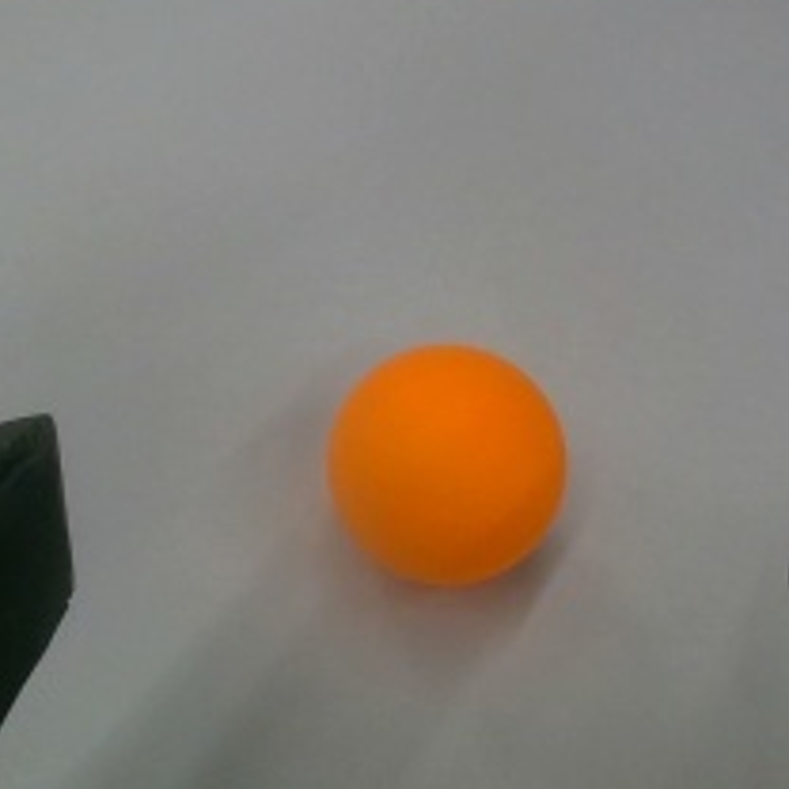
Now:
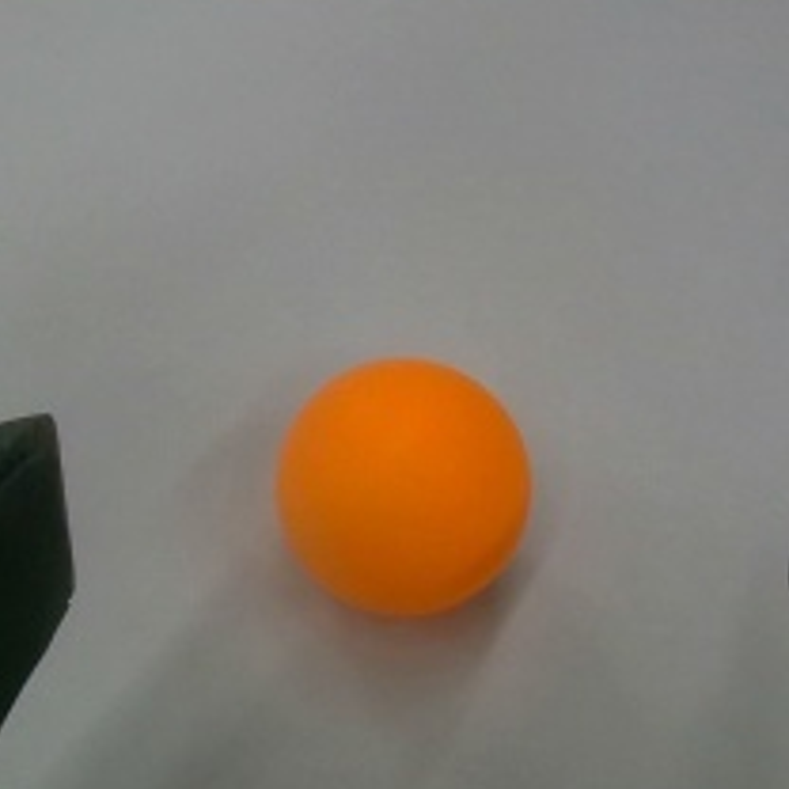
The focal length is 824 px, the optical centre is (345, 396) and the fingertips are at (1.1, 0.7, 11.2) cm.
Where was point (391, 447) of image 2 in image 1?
[437, 427]
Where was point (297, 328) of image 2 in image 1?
[337, 320]
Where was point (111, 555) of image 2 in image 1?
[154, 536]
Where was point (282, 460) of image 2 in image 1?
[333, 440]
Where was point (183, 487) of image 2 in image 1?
[227, 470]
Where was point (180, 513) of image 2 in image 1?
[224, 495]
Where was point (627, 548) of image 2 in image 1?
[654, 529]
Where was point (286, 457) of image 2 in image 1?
[337, 436]
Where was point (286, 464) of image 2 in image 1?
[337, 443]
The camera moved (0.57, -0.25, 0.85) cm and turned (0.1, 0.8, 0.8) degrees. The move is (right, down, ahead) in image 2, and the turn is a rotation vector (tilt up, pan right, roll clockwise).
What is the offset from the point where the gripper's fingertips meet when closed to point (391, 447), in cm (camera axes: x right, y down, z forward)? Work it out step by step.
Match in image 1: (437, 427)
Lens distortion: small
Without the rotation = (437, 427) rotated by (-0.1, -0.8, -0.8) degrees = (426, 427)
Parallax in x = 426 - 391 = 35 px
Pixels from centre = 426 - 345 = 81 px
Depth = (focal length * move right - pixels from centre * move ahead) / parallax = (824 * 0.57 - 81 * 0.85) / 35 = (469.68 - 68.85) / 35 = 400.83 / 35 = 11.5 cm
Right of the camera = (x - centre x) * depth / focal length = (391 - 345) * 11.5 / 824 = 0.6 cm
Down from the camera = (y - centre y) * depth / focal length = (447 - 396) * 11.5 / 824 = 0.7 cm
From the fingertips = (right, down, depth) - fingertips = (0.6, 0.7, 11.5) - (1.1, 0.7, 11.2) = (-0.5, 0.0, 0.3) cm
Between the fingers? yes
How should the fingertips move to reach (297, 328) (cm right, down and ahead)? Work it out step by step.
Match in image 1: (337, 320)
Lens distortion: small
Without the rotation = (337, 320) rotated by (-0.1, -0.8, -0.8) degrees = (324, 322)
Parallax in x = 324 - 297 = 27 px
Pixels from centre = 324 - 345 = -21 px
Depth = (focal length * move right - pixels from centre * move ahead) / parallax = (824 * 0.57 - (-21) * 0.85) / 27 = (469.68 - (-17.85)) / 27 = 487.53 / 27 = 18.1 cm
Right of the camera = (x - centre x) * depth / focal length = (297 - 345) * 18.1 / 824 = -1.1 cm
Down from the camera = (y - centre y) * depth / focal length = (328 - 396) * 18.1 / 824 = -1.5 cm
From the fingertips = (right, down, depth) - fingertips = (-1.1, -1.5, 18.1) - (1.1, 0.7, 11.2) = (-2.2, -2.2, 6.9) cm
Between the fingers? no
